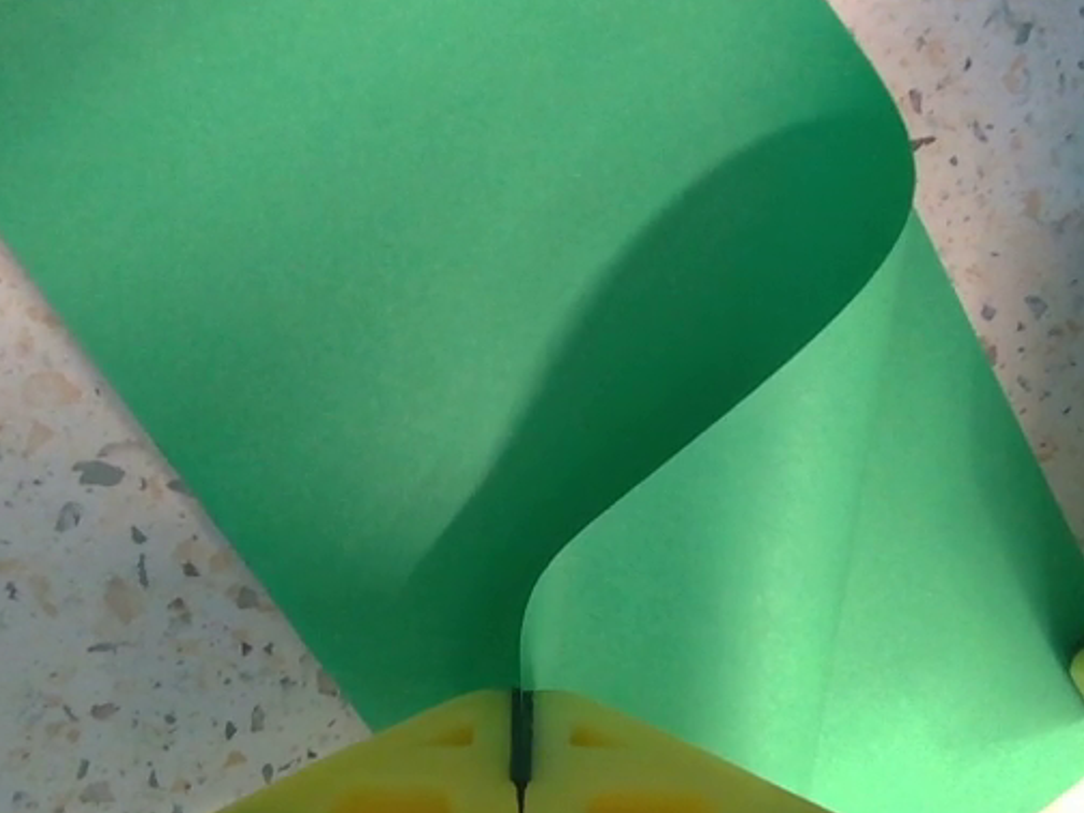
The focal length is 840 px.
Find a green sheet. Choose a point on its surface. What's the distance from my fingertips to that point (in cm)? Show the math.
Where the fingertips would meet: at (523, 738), depth ≈ 9.3 cm
Green sheet: at (485, 244), depth ≈ 9.9 cm
Ahead = object depth − fingertip depth = 9.9 − 9.3 = 0.6 cm
Right of the fingertips ≈ -0.4 cm
Down from the fingertips ≈ -5.6 cm
Total distance = √(ahead² + right² + down²) = √(0.6² + (-0.4)² + (-5.6)²) = 5.6 cm
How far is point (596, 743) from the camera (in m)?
0.08
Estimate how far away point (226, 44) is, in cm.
9.1
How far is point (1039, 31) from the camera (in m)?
0.11
